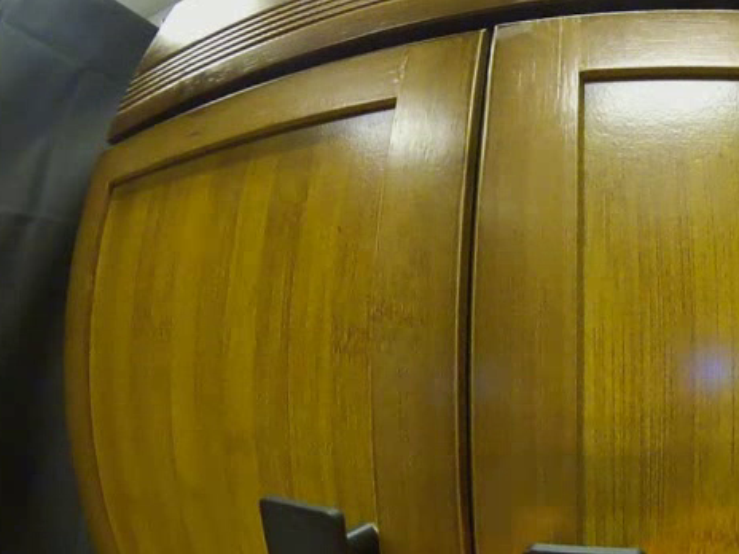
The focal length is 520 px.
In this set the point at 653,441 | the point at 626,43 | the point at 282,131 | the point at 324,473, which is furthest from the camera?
the point at 282,131

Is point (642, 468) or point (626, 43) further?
point (626, 43)

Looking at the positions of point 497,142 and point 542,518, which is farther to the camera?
point 497,142

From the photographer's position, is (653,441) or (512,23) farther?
(512,23)

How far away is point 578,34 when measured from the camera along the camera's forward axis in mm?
164

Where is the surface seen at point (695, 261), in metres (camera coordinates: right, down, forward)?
(0.094, -0.007, 0.126)

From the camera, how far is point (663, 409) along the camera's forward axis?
12.3cm

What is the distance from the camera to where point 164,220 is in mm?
270

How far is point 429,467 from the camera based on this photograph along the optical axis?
6.34 inches

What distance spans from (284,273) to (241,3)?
0.23 m

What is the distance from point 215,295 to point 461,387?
131mm

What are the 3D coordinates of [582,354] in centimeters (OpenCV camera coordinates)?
(6.3, 2.6, 14.0)

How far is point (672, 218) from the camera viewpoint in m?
0.13

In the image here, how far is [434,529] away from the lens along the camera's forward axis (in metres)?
0.16

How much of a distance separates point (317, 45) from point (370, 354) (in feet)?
0.57

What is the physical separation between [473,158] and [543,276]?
0.06m

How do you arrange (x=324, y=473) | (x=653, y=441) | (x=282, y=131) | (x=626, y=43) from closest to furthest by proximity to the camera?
(x=653, y=441)
(x=626, y=43)
(x=324, y=473)
(x=282, y=131)

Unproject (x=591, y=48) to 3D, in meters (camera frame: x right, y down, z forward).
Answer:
(0.073, -0.100, 0.160)

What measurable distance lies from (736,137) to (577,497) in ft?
0.47

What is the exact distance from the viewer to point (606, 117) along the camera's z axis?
15.2 centimetres

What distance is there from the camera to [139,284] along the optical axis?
273 millimetres

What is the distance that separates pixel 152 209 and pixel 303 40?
0.13 metres

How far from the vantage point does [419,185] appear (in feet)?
0.61
